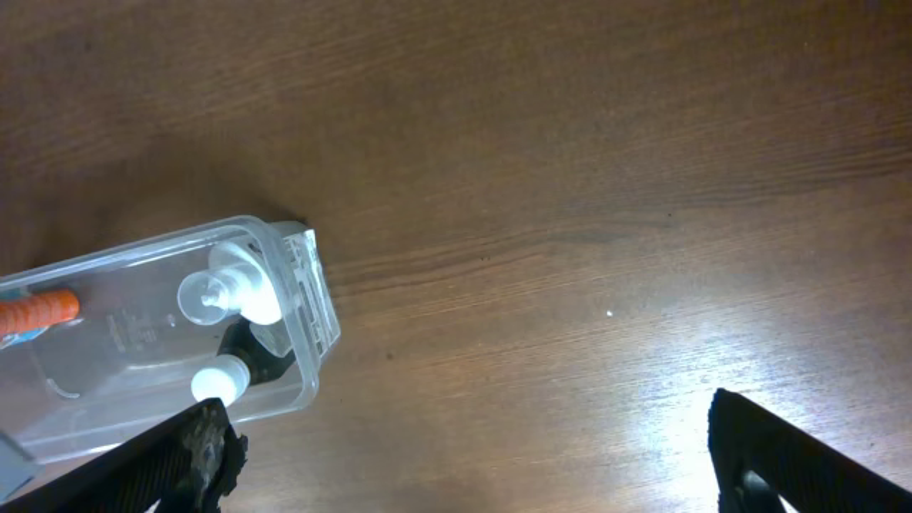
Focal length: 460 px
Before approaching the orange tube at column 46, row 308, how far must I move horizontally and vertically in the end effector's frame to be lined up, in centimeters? 33.9cm left; 12.8cm down
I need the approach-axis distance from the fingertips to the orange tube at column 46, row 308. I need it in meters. 0.254m
